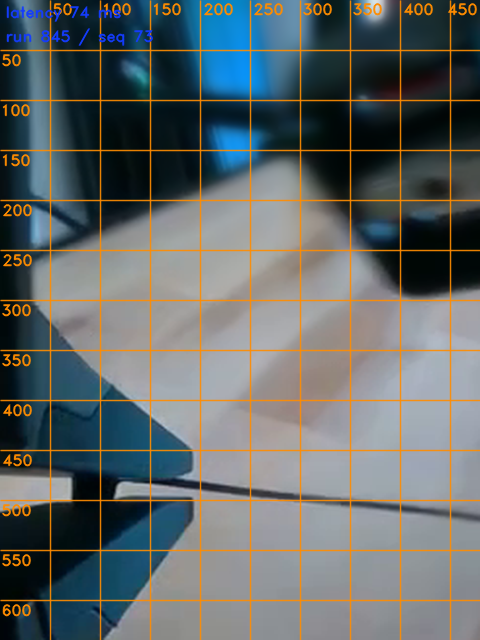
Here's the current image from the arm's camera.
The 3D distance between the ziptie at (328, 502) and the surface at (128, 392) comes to 76 millimeters.
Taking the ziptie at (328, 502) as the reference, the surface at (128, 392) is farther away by 47 millimeters.
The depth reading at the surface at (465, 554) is 134 millimeters.
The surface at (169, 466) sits 91 millimeters from the camera.
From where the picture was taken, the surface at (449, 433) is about 176 millimeters away.
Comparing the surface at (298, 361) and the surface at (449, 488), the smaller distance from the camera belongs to the surface at (449, 488).
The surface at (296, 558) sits 133 millimeters from the camera.
